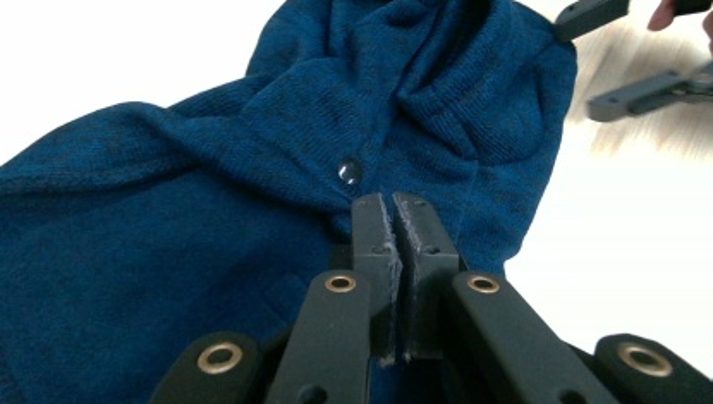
### The surface at (x=9, y=293) and the surface at (x=617, y=28): which of them is farther from the lens? Reply in plain English.
The surface at (x=617, y=28).

### depth check: the surface at (x=377, y=289) vs the surface at (x=437, y=43), which is farther
Reply in plain English.
The surface at (x=437, y=43) is the farther one.

### Which object has the greater depth, the surface at (x=428, y=251) or the surface at (x=291, y=250)? Reply in plain English.
That's the surface at (x=291, y=250).

### How long would a straight line from the surface at (x=428, y=251) to the surface at (x=437, y=43) be? (Unit: cm) Reply in plain English.
Straight line: 15.2 centimetres.

### I want to know how far the surface at (x=265, y=114) is from the camera. (Unit: cm) Reply in plain English.
About 17.2 centimetres.

